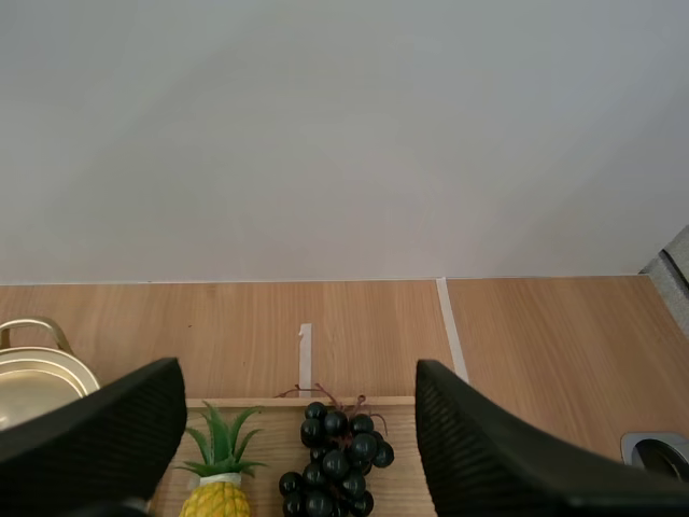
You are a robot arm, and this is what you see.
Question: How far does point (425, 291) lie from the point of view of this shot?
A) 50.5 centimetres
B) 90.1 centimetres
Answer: A

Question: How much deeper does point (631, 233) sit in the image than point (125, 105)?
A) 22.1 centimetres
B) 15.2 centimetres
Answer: B

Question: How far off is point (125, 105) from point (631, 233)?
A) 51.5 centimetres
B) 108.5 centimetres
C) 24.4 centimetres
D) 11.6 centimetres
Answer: A

